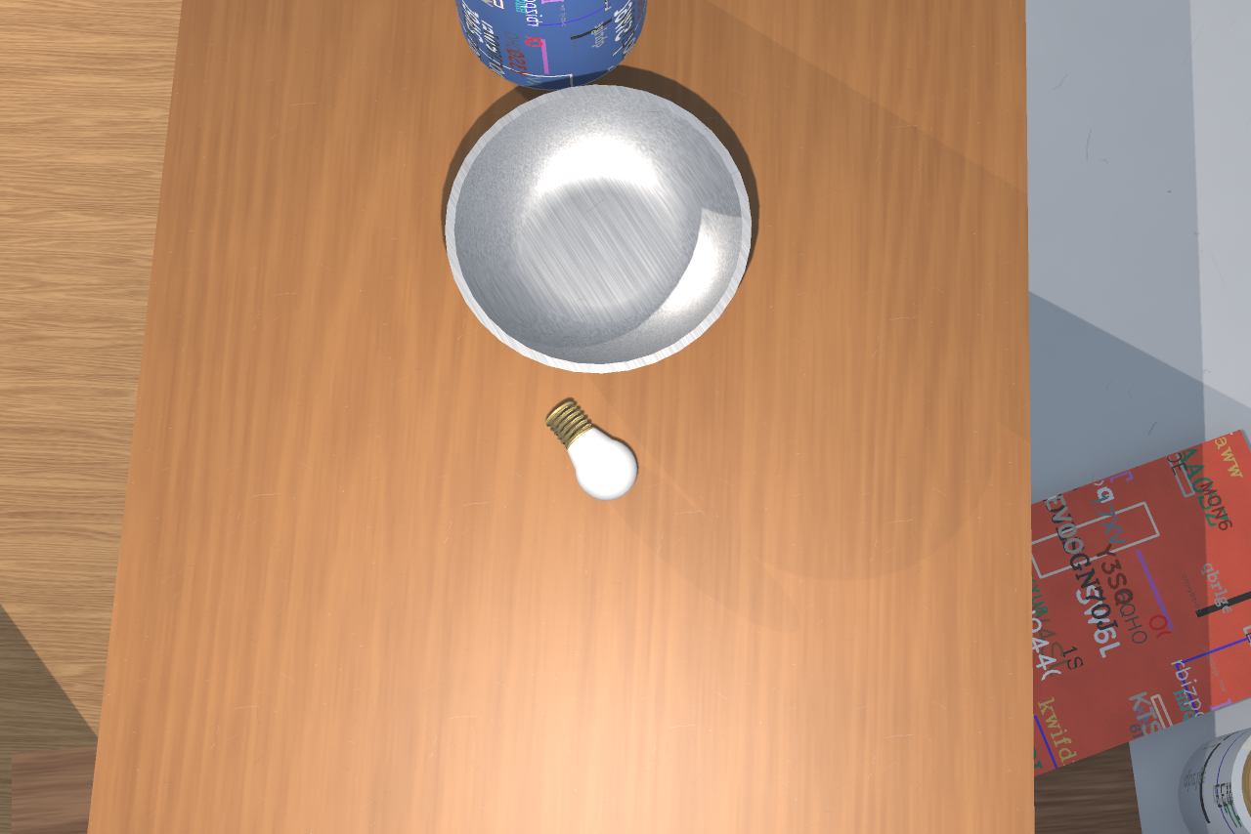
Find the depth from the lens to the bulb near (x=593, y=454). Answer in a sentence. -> The bulb near (x=593, y=454) lies at roughly 0.595 metres from the camera.
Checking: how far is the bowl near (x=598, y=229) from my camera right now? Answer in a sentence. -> The picture puts the bowl near (x=598, y=229) at a depth of 0.630 metres.
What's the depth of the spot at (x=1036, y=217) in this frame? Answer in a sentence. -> The z-distance from the camera to the spot at (x=1036, y=217) is 1.059 metres.
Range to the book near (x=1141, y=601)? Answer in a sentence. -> As far as I can tell, the book near (x=1141, y=601) is 0.992 metres from the camera.
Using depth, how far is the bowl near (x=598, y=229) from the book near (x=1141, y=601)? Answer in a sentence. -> Measured point to point, the bowl near (x=598, y=229) and the book near (x=1141, y=601) are 0.488 metres apart.
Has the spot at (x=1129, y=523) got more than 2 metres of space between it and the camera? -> no
